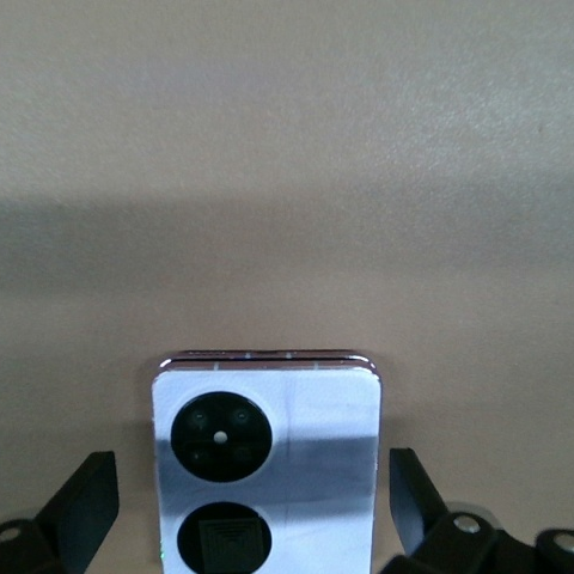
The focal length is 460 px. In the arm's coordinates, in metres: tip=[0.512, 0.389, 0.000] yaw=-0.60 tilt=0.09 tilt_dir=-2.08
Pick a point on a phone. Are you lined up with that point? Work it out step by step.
Phone: pixel (267, 468)
Spot straight below the gripper: (253, 457)
Gap right in the picture ≈ 0.005 m
Gap up in the picture ≈ 0.006 m (as if seen from straight overhead; perspective puts the point's pixel below the landing spot)
Picture right, in the arm's axes = (cos(yaw), sin(yaw)) = (cos(-0.60), sin(-0.60)) = (0.825, -0.565)
Picture up, in the arm's axes = (-sin(yaw), cos(yaw)) = (0.565, 0.825)
Move = gap right * picture right + gap up * picture up = 0.005 * (0.825, -0.565) + 0.006 * (0.565, 0.825) = (0.008, 0.002) m
Goal = tip + move = (0.512, 0.389) + (0.008, 0.002) = (0.520, 0.391) m
Length of the move = sqrt(0.008^2 + 0.002^2) = 0.008 m
Lined up (within 0.02 m)? 0.008 < 0.02, so yes
